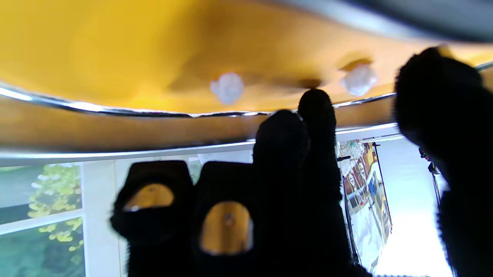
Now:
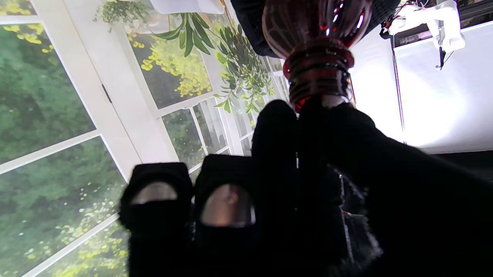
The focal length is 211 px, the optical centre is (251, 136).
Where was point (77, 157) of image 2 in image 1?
out of view
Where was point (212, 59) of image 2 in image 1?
hidden
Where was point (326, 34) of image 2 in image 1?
moved
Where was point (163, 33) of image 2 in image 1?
hidden
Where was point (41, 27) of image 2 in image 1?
[80, 221]
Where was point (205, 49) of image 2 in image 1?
hidden
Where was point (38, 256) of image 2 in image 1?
out of view
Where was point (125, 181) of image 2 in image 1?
out of view
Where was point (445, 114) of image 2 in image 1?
out of view
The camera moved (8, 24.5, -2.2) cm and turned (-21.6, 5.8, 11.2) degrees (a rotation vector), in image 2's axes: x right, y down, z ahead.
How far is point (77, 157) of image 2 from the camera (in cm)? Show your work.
Same point in image 1: out of view, so can't triangulate
Estimated depth ≈ 38.7 cm
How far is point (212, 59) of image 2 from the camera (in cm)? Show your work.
Same point in image 1: hidden, so can't triangulate
Estimated depth ≈ 65.2 cm
